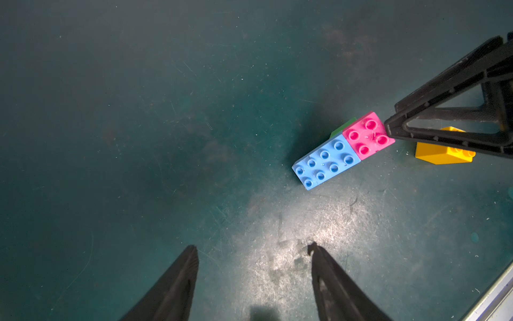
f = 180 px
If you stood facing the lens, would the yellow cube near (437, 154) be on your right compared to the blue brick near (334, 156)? no
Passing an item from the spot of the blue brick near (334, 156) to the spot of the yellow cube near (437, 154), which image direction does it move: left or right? right
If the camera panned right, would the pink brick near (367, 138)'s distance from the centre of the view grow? no
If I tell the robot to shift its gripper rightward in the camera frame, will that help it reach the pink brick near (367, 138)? yes
